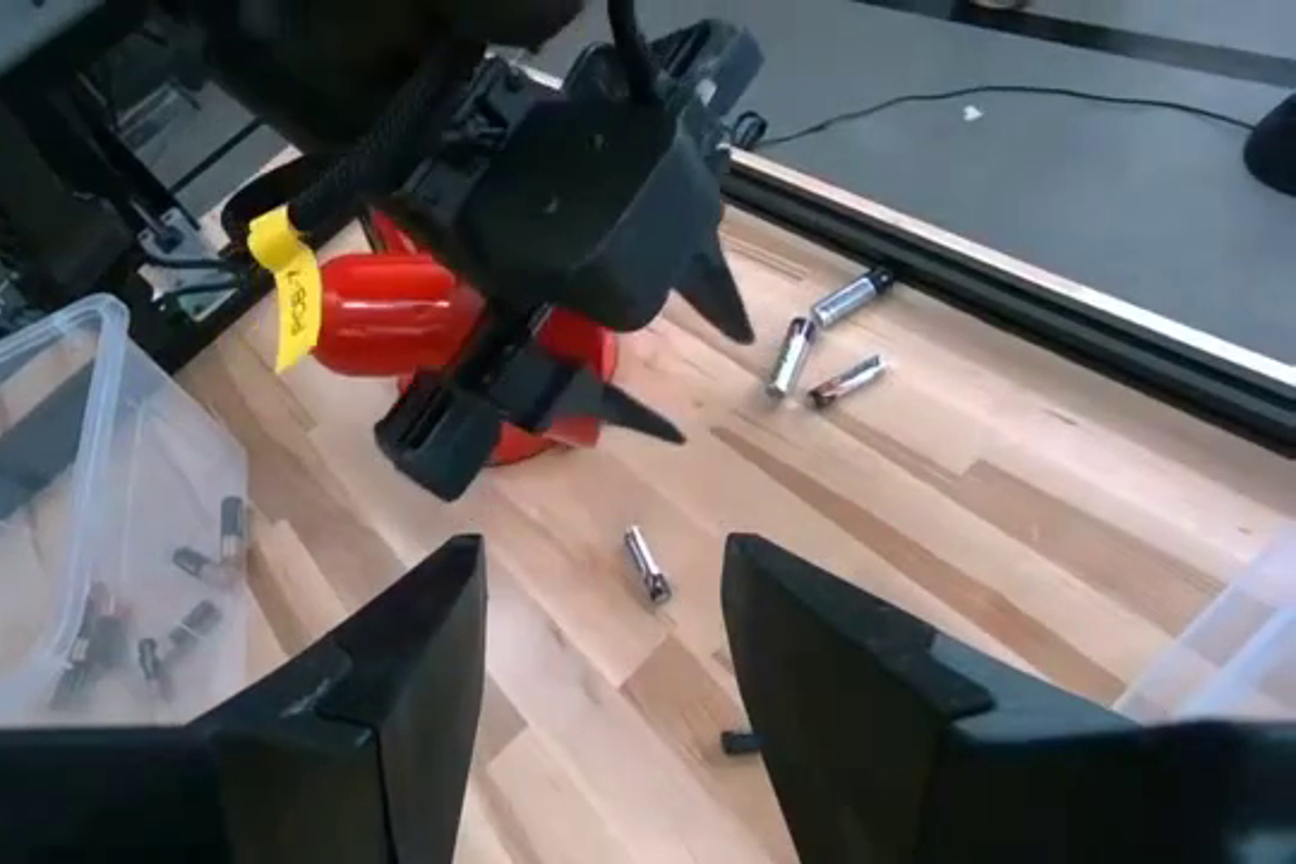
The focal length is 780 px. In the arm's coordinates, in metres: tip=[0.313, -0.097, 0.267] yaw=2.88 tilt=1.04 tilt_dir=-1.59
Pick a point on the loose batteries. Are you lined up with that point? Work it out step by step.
Loose batteries: pixel (646, 565)
Where the gripper would land if lowered vertically: (824, 858)
Error right in the picture ≈ -0.062 m
Error up in the picture ≈ 0.138 m
Picture right, in the arm's axes = (cos(yaw), sin(yaw)) = (cos(2.88), sin(2.88)) = (-0.966, 0.259)
Picture up, in the arm's axes = (-sin(yaw), cos(yaw)) = (-0.259, -0.966)
Move = error right × picture right + error up × picture up = -0.062 × (-0.966, 0.259) + 0.138 × (-0.259, -0.966) = (0.024, -0.149) m
Goal = tip + move = (0.313, -0.097) + (0.024, -0.149) = (0.337, -0.246) m
Length of the move = √(0.024² + (-0.149)²) = 0.151 m
Lined up (within 0.02 m)? 0.151 ≥ 0.02, so no
